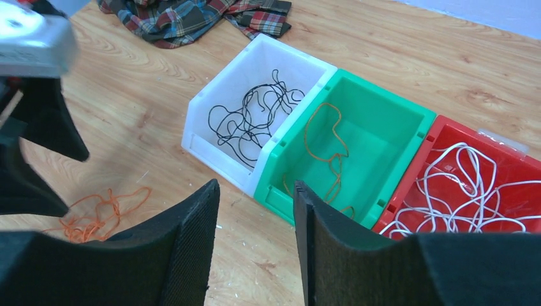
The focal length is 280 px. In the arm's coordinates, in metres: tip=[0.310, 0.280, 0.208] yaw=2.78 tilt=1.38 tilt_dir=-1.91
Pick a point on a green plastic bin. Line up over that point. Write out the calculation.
Green plastic bin: at (382, 129)
Spot straight below the gripper: (276, 250)
Error right in the image ≈ 0.138 m
Error up in the image ≈ 0.142 m
Image right, in the arm's axes = (cos(yaw), sin(yaw)) = (cos(2.78), sin(2.78)) = (-0.935, 0.354)
Image up, in the arm's axes = (-sin(yaw), cos(yaw)) = (-0.354, -0.935)
Move = error right * image right + error up * image up = 0.138 * (-0.935, 0.354) + 0.142 * (-0.354, -0.935) = (-0.179, -0.084) m
New position = tip + move = (0.310, 0.280) + (-0.179, -0.084) = (0.131, 0.196) m
Length of the move = sqrt((-0.179)^2 + (-0.084)^2) = 0.198 m
Already lined up (within 0.02 m)? 0.198 >= 0.02, so no
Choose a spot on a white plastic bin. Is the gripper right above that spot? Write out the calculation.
White plastic bin: at (305, 72)
Spot straight below the gripper: (276, 250)
Error right in the image ≈ 0.042 m
Error up in the image ≈ 0.208 m
Image right, in the arm's axes = (cos(yaw), sin(yaw)) = (cos(2.78), sin(2.78)) = (-0.935, 0.354)
Image up, in the arm's axes = (-sin(yaw), cos(yaw)) = (-0.354, -0.935)
Move = error right * image right + error up * image up = 0.042 * (-0.935, 0.354) + 0.208 * (-0.354, -0.935) = (-0.113, -0.180) m
New position = tip + move = (0.310, 0.280) + (-0.113, -0.180) = (0.197, 0.100) m
Length of the move = sqrt((-0.113)^2 + (-0.180)^2) = 0.213 m
Lined up (within 0.02 m)? 0.213 >= 0.02, so no
